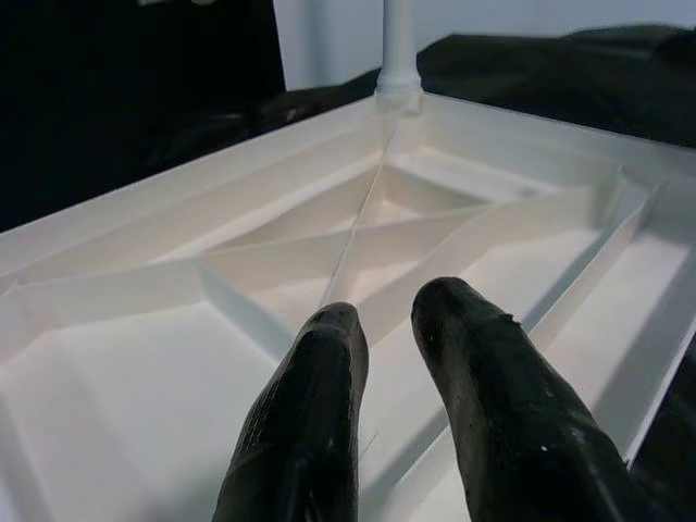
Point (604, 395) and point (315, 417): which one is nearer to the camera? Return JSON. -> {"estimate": "point (315, 417)"}
